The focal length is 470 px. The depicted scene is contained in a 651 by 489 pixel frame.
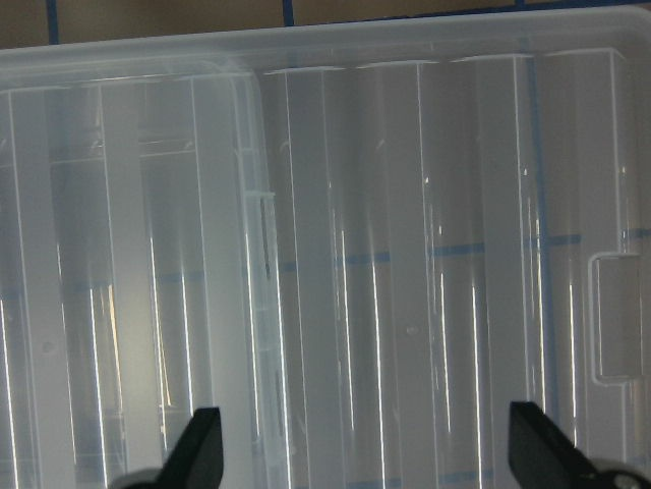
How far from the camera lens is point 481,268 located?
0.318 meters

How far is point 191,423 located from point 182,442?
0.010m

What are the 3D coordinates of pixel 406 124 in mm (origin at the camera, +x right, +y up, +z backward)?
(53, 81, -314)

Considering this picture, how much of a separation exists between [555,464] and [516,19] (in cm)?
27.9

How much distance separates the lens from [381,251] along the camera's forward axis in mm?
321

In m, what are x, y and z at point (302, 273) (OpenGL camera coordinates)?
(-0.017, -0.019, -0.326)

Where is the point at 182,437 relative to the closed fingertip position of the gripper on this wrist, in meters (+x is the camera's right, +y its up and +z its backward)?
(-0.051, 0.006, 0.033)

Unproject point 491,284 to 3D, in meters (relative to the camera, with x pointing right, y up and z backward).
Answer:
(0.111, -0.026, -0.319)

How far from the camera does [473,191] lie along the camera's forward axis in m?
0.315

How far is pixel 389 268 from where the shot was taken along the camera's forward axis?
32.2 centimetres

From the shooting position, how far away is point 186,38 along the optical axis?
30.6 centimetres

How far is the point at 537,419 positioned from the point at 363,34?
0.846 feet

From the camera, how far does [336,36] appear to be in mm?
308

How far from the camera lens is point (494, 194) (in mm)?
314

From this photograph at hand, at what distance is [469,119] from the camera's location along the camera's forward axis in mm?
312

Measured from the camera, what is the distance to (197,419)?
137mm

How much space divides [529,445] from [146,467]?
29.0cm

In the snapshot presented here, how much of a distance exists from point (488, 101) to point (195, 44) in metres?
0.195

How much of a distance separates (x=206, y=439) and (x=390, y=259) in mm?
211
